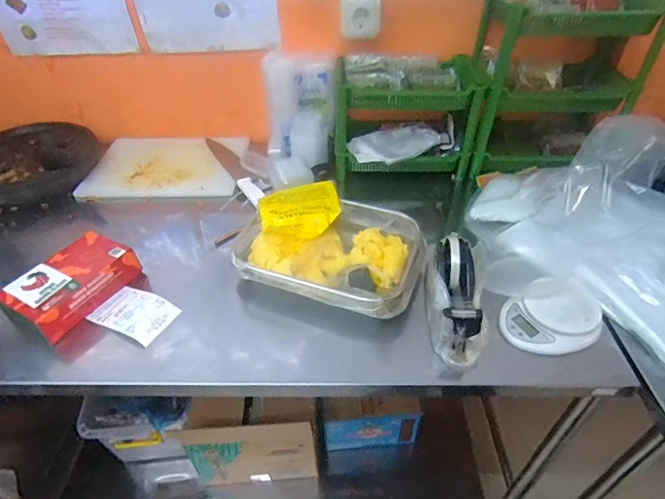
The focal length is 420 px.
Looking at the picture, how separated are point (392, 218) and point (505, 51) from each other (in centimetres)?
36.5

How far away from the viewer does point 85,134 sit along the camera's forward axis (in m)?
1.000

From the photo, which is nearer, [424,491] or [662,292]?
[662,292]

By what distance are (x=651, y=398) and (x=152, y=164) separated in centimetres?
103.0

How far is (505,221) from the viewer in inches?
31.62

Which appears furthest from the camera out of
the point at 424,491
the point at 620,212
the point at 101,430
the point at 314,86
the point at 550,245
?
the point at 424,491

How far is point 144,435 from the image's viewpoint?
1039 mm

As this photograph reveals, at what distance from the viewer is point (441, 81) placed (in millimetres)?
897

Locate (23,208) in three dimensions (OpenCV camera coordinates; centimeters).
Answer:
(-63.0, -8.3, 86.4)

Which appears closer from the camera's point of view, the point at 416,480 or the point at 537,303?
the point at 537,303

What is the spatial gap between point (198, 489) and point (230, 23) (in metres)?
1.243

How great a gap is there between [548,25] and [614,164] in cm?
29.0

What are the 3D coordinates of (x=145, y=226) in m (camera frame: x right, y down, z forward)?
(-0.577, -0.073, 1.311)

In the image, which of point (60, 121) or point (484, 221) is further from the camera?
point (60, 121)

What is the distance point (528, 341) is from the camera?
0.611 m

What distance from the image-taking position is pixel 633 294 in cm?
64.0

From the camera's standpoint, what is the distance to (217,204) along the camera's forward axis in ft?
2.932

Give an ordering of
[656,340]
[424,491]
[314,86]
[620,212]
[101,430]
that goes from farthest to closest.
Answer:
[424,491], [101,430], [314,86], [620,212], [656,340]

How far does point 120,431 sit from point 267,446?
0.359 metres

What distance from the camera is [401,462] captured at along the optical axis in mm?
1182

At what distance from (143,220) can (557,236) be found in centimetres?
112.7

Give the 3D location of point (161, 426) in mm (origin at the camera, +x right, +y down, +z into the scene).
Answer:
(-409, 422, 1009)

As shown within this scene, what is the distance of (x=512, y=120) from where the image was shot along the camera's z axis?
985 millimetres
